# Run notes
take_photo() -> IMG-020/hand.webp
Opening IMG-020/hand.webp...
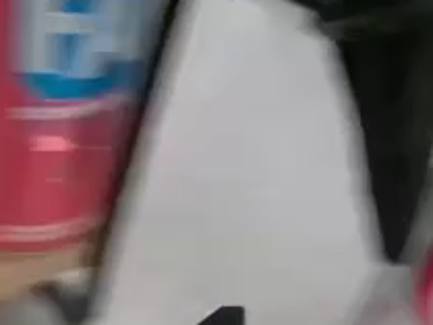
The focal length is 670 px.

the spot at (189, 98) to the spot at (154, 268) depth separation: 13.8 cm
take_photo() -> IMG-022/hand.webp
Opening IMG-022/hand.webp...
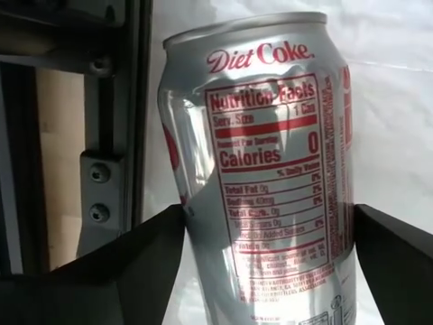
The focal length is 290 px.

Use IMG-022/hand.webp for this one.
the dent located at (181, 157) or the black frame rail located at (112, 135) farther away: the black frame rail
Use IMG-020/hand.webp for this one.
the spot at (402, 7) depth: 16.9 cm
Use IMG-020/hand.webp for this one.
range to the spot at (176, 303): 29.3 cm
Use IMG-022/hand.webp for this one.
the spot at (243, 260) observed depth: 8.5 cm
